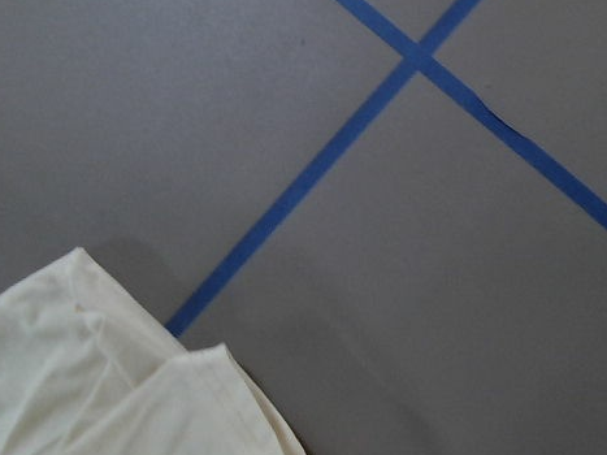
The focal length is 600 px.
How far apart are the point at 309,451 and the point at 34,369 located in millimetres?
151

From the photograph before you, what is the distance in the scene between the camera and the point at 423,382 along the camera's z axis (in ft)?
0.981

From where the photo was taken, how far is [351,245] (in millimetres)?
310

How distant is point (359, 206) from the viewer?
31.2cm

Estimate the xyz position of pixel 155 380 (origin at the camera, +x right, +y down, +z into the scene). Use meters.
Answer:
(-0.073, 0.075, 0.298)

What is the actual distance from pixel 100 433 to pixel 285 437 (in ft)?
0.305

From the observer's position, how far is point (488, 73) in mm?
310

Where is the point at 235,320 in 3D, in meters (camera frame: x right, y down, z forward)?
(-0.035, 0.048, 0.313)

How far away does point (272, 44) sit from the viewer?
1.070 feet

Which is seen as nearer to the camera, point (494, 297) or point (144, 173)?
point (494, 297)

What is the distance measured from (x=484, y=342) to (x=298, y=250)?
0.105 m

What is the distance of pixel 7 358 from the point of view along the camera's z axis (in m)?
0.323

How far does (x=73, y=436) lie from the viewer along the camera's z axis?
0.308m

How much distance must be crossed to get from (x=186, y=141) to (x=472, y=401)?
0.657 ft

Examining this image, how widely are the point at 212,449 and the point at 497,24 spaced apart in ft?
0.854

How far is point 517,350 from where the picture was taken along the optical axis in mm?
295

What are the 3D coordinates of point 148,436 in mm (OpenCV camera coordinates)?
(-77, 104, 300)

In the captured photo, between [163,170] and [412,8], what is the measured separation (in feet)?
0.521

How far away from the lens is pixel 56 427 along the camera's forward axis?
311 millimetres

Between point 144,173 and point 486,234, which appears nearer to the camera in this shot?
point 486,234

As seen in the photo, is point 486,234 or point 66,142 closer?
point 486,234
